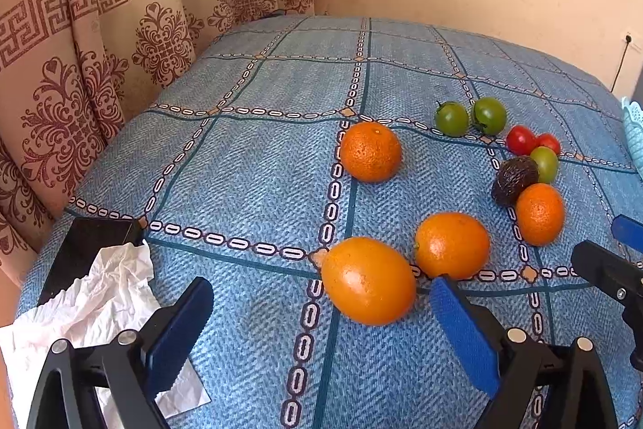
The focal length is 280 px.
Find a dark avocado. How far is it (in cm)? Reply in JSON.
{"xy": [514, 180], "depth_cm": 14.1}
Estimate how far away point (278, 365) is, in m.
0.108
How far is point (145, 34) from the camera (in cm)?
27.5
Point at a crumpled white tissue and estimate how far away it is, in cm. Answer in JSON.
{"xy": [99, 308], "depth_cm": 10.6}
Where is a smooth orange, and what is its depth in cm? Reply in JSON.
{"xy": [368, 280], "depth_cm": 10.5}
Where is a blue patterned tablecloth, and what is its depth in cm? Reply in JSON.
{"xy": [252, 182], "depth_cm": 18.2}
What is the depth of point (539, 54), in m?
0.387
